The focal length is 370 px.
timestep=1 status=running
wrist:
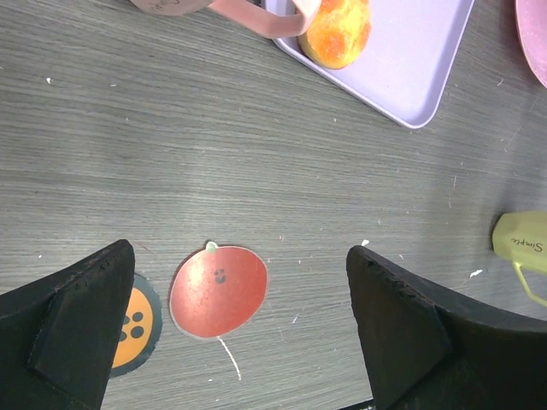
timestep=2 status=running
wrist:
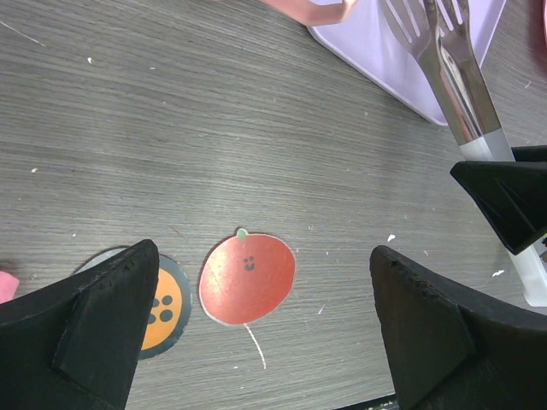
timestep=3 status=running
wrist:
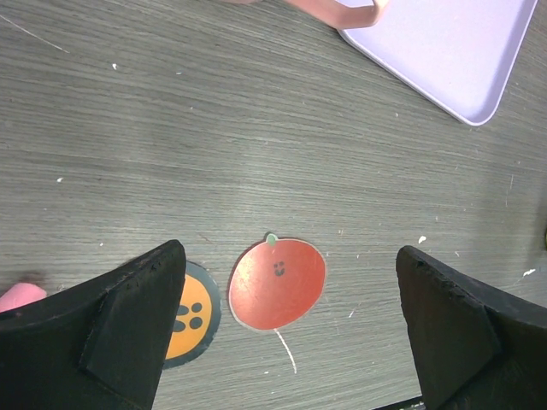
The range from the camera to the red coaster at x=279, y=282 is 0.300 m.
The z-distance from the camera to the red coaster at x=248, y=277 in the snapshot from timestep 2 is 0.302 m.
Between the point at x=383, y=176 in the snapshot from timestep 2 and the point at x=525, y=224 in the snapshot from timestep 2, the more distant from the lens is the point at x=383, y=176 in the snapshot from timestep 2.
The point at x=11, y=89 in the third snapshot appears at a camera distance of 0.201 m.
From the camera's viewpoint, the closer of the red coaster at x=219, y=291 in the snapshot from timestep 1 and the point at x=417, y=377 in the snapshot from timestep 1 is the point at x=417, y=377 in the snapshot from timestep 1.
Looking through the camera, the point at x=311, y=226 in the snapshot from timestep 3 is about 0.304 m away.
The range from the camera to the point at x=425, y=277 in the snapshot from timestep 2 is 0.103 m.
